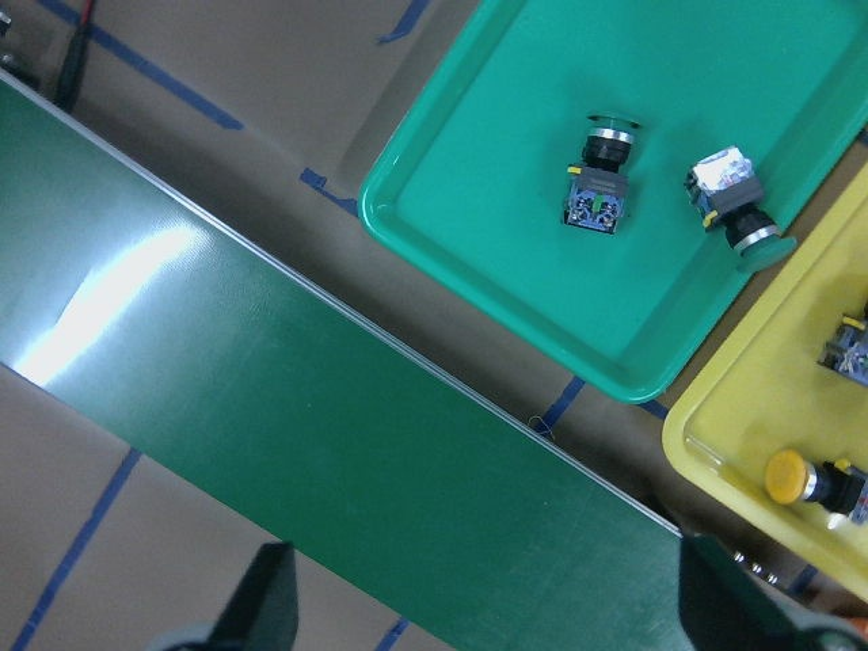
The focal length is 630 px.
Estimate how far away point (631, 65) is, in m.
0.43
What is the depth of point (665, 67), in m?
0.43
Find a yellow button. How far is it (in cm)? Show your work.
Position in the image: (788, 471)
Opposite edges: (769, 494), (803, 460)
Size in pixels = √((803 − 769)² + (494 − 460)²) = 48 px
Real size ≈ 3.4 cm
Distance from the camera = focal length × real size ÷ size in pixels = 630 × 3.4 ÷ 48 = 44.6 cm
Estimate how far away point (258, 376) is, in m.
0.40
